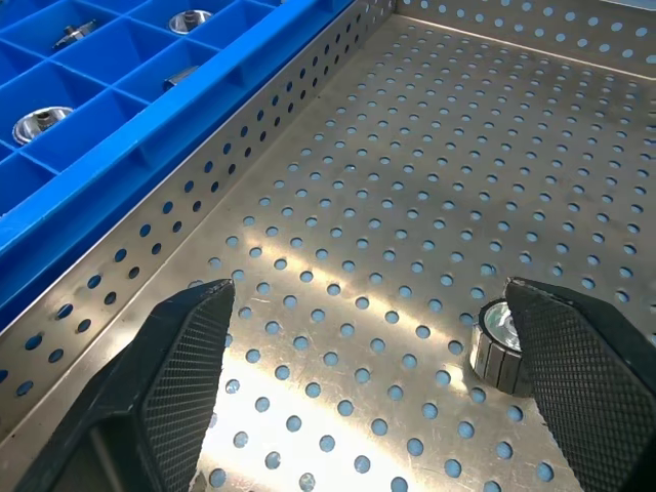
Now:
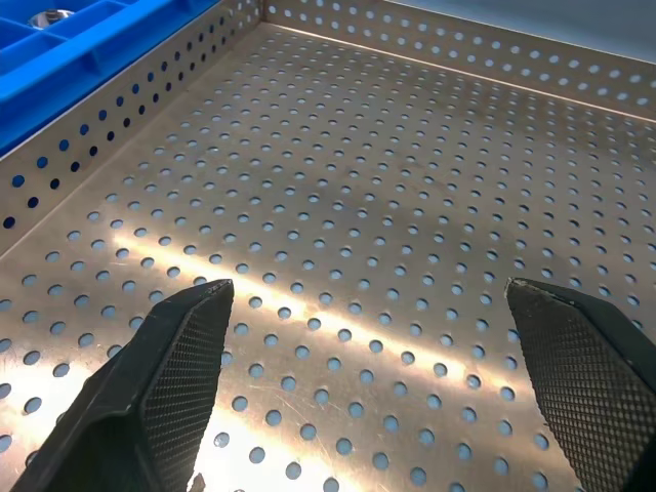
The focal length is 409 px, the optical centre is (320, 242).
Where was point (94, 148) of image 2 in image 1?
[233, 165]
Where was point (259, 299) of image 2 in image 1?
[410, 357]
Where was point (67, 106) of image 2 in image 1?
[213, 124]
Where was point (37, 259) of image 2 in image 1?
[179, 288]
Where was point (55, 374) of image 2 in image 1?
hidden
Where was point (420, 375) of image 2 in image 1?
hidden
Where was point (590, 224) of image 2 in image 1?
out of view
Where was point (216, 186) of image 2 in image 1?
[356, 213]
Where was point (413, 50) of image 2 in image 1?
[573, 50]
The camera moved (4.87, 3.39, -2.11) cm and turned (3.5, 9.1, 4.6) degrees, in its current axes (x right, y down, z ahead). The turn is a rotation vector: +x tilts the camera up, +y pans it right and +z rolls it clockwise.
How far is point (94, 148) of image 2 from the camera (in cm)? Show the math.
Match in image 1: (233, 165)
Lens distortion: small
Corrected for the turn = (233, 165) rotated by (-3.5, -9.1, -4.6) degrees = (158, 198)
Parallax in x = 158 - 94 = 64 px
Pixels from centre = 158 - 320 = -162 px
Depth = (focal length × move right - pixels from centre × move ahead) / parallax = (409 × 4.87 - (-162) × (-2.11)) / 64 = (1991.83 - 341.82) / 64 = 1650.01 / 64 = 25.8 cm
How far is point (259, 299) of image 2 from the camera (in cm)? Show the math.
Match in image 1: (410, 357)
Lens distortion: small
Corrected for the turn = (410, 357) rotated by (-3.5, -9.1, -4.6) degrees = (355, 376)
Parallax in x = 355 - 259 = 96 px
Pixels from centre = 355 - 320 = 35 px
Depth = (focal length × move right - pixels from centre × move ahead) / parallax = (409 × 4.87 - 35 × (-2.11)) / 96 = (1991.83 - (-73.85)) / 96 = 2065.68 / 96 = 21.5 cm
